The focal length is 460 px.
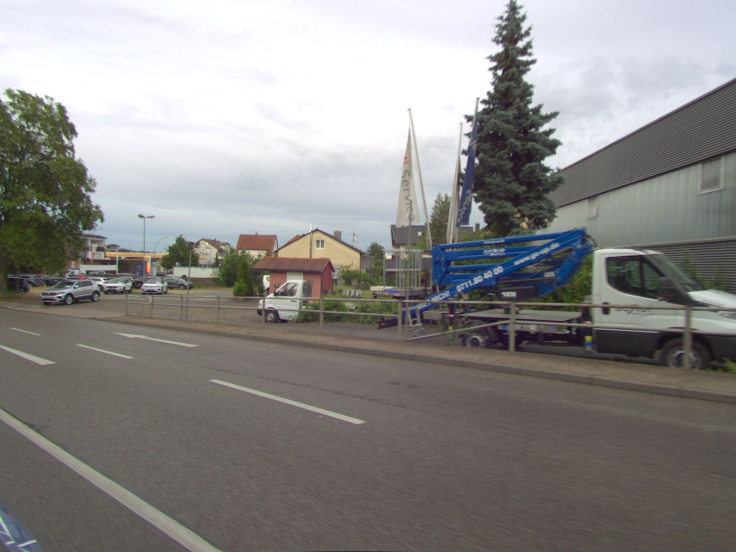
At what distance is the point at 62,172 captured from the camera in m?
33.0

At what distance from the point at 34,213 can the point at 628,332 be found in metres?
37.3

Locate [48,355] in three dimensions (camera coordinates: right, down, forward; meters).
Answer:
(-6.56, 1.59, 9.22)

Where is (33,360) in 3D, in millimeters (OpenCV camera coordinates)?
(-6408, 1577, 8612)

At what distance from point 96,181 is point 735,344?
40.0 m

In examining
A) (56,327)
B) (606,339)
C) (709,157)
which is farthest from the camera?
(56,327)

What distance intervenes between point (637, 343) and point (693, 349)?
1.59 m

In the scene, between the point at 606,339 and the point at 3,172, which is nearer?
the point at 606,339

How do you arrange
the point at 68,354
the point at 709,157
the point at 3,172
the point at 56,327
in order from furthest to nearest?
the point at 3,172 > the point at 56,327 > the point at 709,157 > the point at 68,354

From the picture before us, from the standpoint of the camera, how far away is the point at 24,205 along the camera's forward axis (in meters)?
32.4

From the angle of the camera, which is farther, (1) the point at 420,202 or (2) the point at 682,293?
(1) the point at 420,202

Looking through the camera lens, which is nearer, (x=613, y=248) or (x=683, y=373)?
(x=683, y=373)

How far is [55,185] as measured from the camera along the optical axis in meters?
35.1

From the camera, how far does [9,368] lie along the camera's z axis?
7.76 metres

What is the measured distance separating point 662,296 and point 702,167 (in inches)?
369

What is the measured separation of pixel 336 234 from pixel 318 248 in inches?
327

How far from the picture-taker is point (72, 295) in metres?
30.3

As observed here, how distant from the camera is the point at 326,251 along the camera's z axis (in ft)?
212

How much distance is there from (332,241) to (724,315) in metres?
58.5

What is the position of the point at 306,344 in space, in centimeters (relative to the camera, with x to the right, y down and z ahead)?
(-140, 149, 1027)

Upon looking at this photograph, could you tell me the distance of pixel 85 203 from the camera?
35282mm

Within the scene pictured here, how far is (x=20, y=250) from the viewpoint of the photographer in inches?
1449

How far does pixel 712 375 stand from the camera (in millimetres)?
6090
